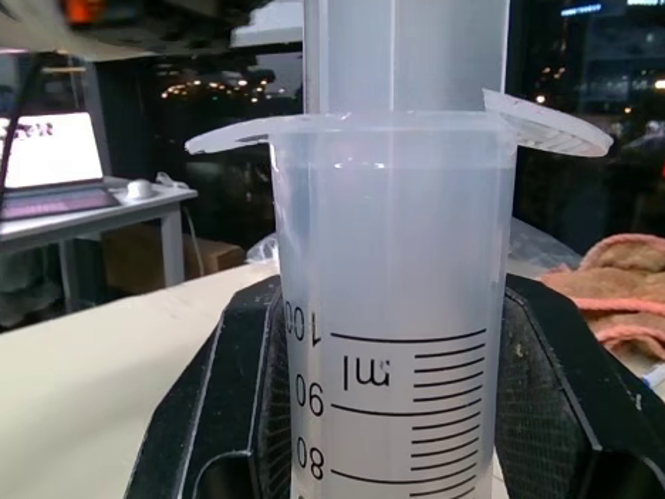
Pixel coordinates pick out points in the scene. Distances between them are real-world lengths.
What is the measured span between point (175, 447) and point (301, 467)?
2.7 centimetres

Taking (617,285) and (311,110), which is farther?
(617,285)

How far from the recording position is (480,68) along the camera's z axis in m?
0.079

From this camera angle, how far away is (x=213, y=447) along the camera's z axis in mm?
59

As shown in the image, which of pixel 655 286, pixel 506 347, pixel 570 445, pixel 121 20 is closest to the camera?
pixel 570 445

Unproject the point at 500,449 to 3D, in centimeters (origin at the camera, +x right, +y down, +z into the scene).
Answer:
(2.6, 3.1, 8.4)

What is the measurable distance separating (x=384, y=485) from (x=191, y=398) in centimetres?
3.0

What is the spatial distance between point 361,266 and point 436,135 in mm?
19

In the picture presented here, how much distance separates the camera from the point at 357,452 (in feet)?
0.249

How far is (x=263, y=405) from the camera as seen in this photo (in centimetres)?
6.4

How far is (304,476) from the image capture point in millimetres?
82

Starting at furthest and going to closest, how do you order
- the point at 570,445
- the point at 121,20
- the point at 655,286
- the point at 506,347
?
the point at 655,286 → the point at 121,20 → the point at 506,347 → the point at 570,445

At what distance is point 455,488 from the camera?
0.255 ft

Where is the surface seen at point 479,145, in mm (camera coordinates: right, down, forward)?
(19, -13, 72)

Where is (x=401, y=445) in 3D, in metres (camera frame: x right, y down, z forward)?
(0.009, 0.027, 0.075)

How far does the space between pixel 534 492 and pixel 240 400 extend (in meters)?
0.039

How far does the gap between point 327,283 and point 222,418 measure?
23 millimetres

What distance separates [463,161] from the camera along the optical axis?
0.072 metres

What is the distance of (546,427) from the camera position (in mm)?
67

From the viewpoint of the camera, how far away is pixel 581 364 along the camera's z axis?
0.067 metres

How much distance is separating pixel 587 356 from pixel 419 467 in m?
0.026

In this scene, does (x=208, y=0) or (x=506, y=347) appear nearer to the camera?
(x=506, y=347)

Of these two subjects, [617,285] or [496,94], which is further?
[617,285]
